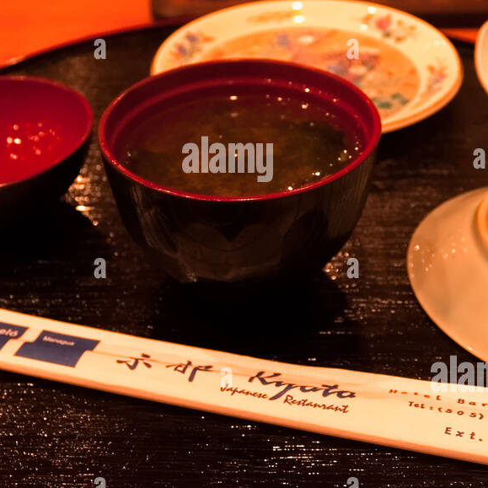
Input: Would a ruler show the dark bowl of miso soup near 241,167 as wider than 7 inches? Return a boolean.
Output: False
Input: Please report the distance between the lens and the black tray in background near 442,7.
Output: 23.7 inches.
